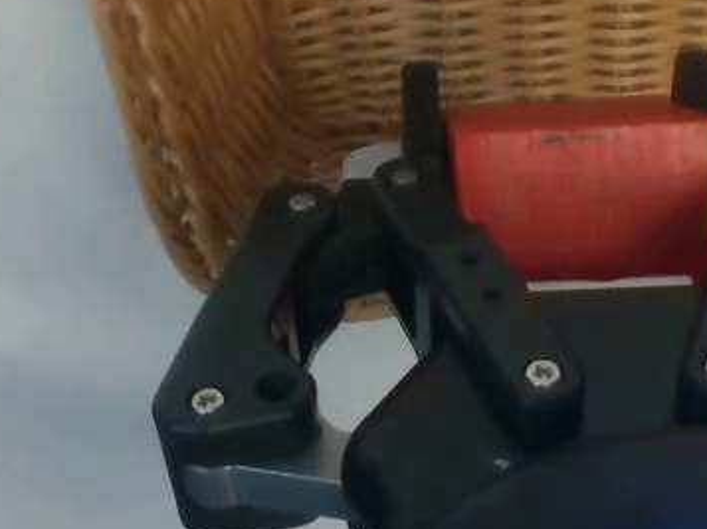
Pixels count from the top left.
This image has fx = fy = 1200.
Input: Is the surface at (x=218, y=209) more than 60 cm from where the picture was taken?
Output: no
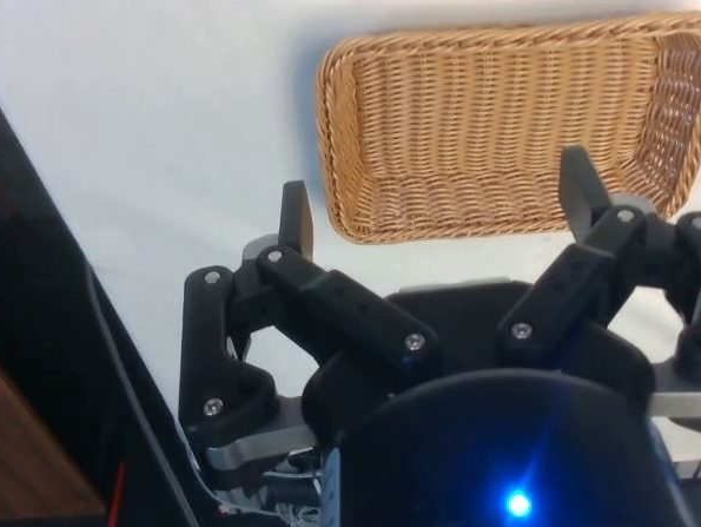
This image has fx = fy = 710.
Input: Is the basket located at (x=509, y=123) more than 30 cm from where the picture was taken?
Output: yes
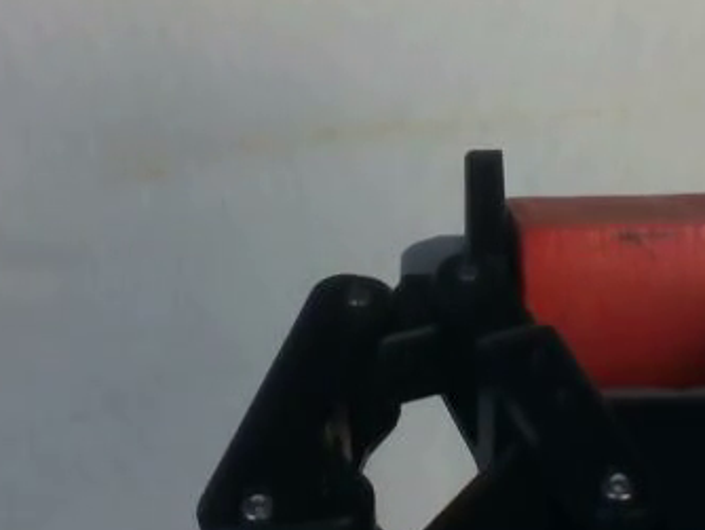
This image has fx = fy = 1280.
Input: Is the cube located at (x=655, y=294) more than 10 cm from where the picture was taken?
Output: yes
